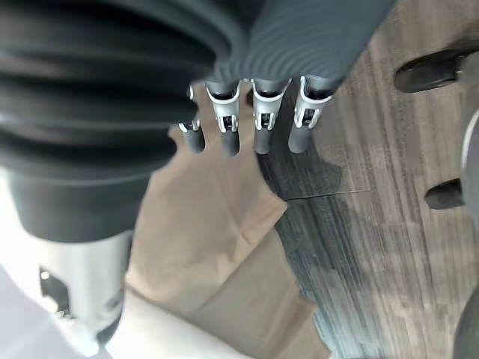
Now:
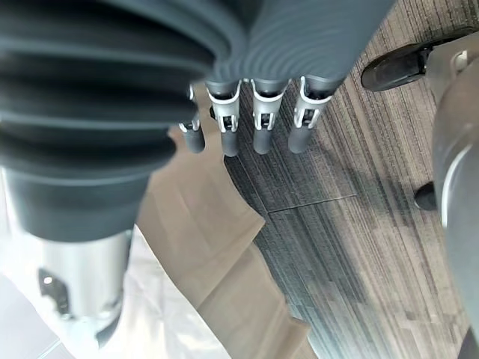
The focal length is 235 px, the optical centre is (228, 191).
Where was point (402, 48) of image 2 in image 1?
[439, 53]
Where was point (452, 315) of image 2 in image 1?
[444, 305]
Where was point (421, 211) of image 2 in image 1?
[430, 209]
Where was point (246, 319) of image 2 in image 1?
[262, 295]
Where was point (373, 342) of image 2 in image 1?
[367, 327]
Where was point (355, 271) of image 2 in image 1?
[358, 261]
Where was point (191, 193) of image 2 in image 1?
[224, 175]
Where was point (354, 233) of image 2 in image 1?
[362, 226]
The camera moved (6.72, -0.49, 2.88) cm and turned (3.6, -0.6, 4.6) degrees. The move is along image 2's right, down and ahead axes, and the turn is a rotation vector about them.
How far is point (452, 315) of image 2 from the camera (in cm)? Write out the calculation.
Same point in image 1: (444, 305)
Lens distortion: small
Corrected for the turn = (444, 305) rotated by (-3.6, 0.6, -4.6) degrees = (465, 306)
Disparity in x = 465 - 452 = 13 px
Pixels from centre = 465 - 228 = 237 px
Depth = (focal length · move right - pixels from centre · move ahead) / disparity = (235 · 6.72 - 237 · 2.88) / 13 = (1579.2 - 682.56) / 13 = 896.64 / 13 = 69.0 cm
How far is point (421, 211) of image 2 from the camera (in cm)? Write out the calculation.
Same point in image 1: (430, 209)
Lens distortion: small
Corrected for the turn = (430, 209) rotated by (-3.6, 0.6, -4.6) degrees = (437, 208)
Disparity in x = 437 - 421 = 16 px
Pixels from centre = 437 - 228 = 209 px
Depth = (focal length · move right - pixels from centre · move ahead) / disparity = (235 · 6.72 - 209 · 2.88) / 16 = (1579.2 - 601.92) / 16 = 977.28 / 16 = 61.1 cm
